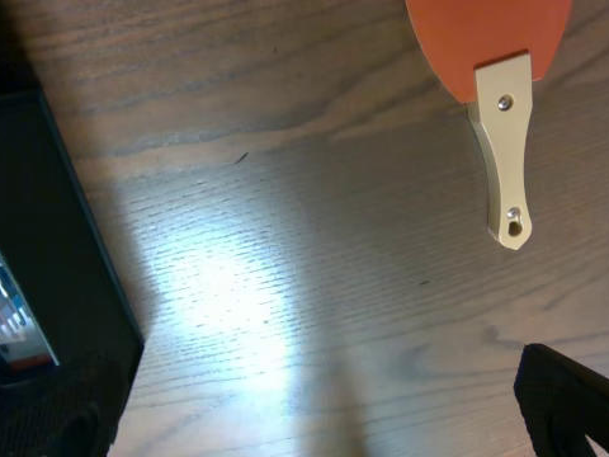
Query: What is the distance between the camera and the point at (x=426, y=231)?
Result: 28.9 centimeters, roughly.
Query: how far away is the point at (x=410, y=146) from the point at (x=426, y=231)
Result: 6.4 centimeters
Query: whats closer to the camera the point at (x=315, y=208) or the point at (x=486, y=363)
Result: The point at (x=315, y=208), I think.
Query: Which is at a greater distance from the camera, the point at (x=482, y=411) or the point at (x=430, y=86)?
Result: I'd go with the point at (x=482, y=411).
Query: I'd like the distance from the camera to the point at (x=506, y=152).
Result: Depth: 25.4 centimeters.
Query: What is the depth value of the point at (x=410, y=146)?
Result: The camera is 26.2 centimeters from the point at (x=410, y=146).
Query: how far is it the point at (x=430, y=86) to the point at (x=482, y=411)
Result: Just about 29.9 centimeters.
